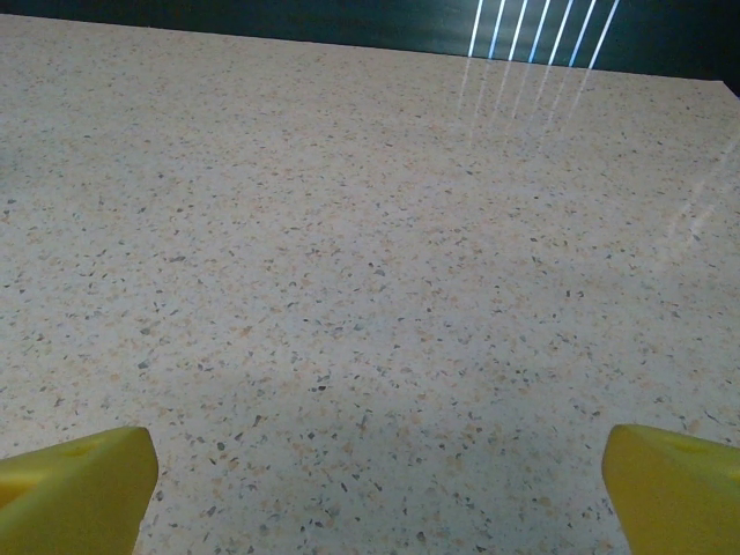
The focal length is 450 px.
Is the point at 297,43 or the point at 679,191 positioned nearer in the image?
the point at 679,191

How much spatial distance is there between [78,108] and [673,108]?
0.461 meters

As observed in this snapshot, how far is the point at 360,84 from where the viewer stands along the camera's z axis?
0.363 m

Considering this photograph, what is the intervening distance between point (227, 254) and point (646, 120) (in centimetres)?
33.5

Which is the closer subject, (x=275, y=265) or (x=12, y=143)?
(x=275, y=265)

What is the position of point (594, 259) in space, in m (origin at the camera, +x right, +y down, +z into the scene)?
(0.121, -0.012, 0.243)

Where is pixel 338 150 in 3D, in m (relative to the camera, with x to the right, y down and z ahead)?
(-0.022, -0.086, 0.298)

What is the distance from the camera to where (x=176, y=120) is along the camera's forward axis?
313mm

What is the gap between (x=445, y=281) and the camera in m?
0.227

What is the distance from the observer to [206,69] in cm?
36.6

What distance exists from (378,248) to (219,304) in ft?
0.280

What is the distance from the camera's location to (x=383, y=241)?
243 millimetres

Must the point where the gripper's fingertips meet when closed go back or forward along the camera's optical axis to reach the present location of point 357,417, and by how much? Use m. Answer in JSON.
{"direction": "forward", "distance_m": 0.083}

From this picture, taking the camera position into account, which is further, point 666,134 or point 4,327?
point 666,134

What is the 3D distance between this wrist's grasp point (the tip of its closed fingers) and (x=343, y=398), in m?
0.090

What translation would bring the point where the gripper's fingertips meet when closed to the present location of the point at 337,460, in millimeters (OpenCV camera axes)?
(-14, 31, 72)

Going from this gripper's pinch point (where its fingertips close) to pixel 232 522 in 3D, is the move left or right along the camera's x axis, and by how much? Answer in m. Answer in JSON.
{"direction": "left", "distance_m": 0.048}

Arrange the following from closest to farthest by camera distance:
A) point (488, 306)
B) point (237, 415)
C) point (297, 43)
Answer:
point (237, 415) < point (488, 306) < point (297, 43)

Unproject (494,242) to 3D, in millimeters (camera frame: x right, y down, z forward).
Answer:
(67, -22, 248)

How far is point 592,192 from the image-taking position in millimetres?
285

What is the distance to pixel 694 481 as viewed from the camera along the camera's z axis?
0.069 meters

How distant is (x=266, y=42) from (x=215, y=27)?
0.051 metres

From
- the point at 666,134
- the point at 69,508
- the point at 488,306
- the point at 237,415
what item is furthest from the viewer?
the point at 666,134

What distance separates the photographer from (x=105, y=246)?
229 mm

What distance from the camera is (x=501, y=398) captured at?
18.5 cm

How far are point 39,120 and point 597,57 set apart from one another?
17.71 inches

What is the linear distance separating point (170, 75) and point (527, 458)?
14.51 inches
